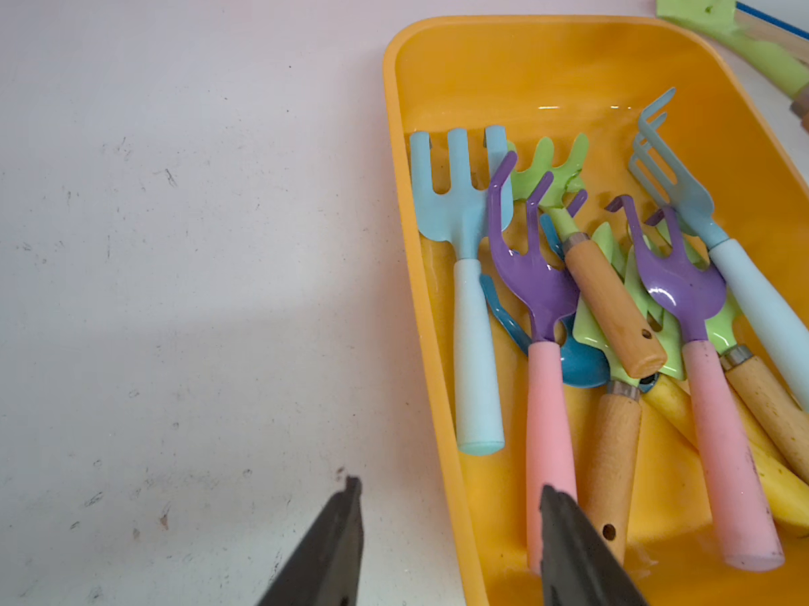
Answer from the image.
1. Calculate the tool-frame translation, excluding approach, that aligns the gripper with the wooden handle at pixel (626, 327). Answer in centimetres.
Right: 9.6 cm, then down: 4.9 cm.
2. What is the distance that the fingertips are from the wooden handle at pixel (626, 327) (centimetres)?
Approximately 17.6 cm.
